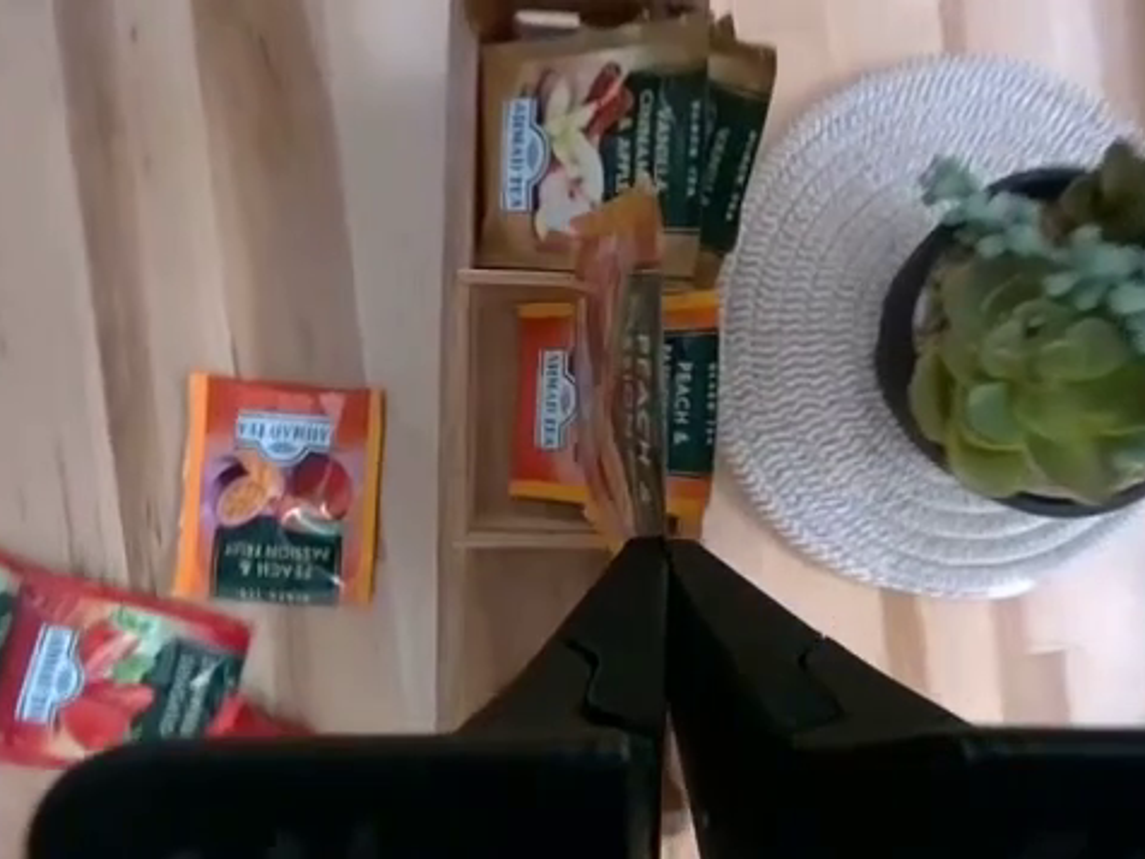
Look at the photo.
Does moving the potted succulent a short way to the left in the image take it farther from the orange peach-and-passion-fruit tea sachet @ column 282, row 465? No.
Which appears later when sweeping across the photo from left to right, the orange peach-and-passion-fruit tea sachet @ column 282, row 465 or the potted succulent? The potted succulent.
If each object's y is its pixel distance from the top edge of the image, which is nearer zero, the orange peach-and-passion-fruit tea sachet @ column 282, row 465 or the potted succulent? The potted succulent.
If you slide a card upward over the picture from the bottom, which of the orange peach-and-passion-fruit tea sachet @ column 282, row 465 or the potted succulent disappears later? The potted succulent.
